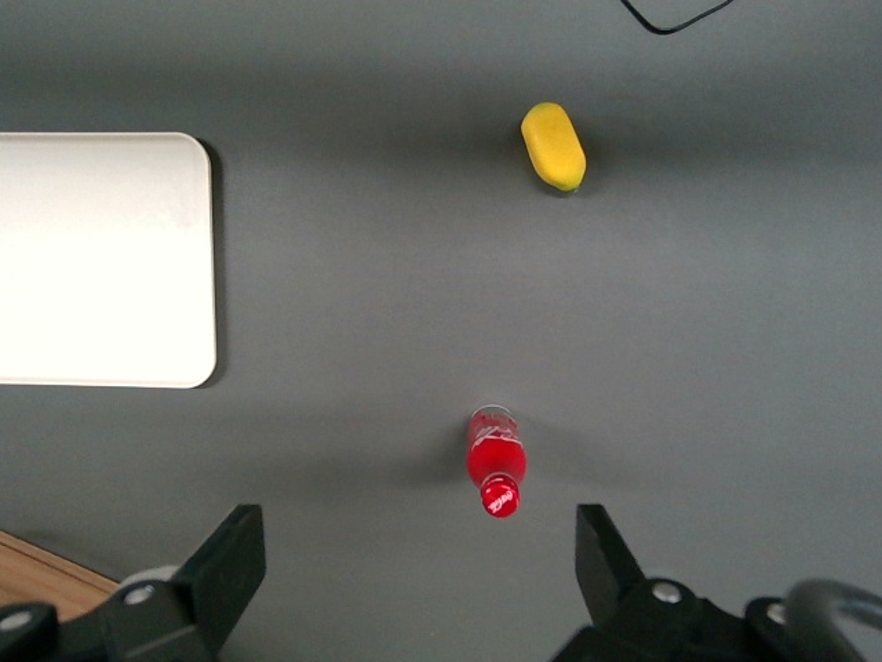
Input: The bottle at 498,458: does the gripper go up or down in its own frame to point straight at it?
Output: It's down.
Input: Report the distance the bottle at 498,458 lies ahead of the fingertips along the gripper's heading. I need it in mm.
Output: 267 mm or so.
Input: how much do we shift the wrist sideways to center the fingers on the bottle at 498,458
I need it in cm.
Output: Something like 4.9 cm right.
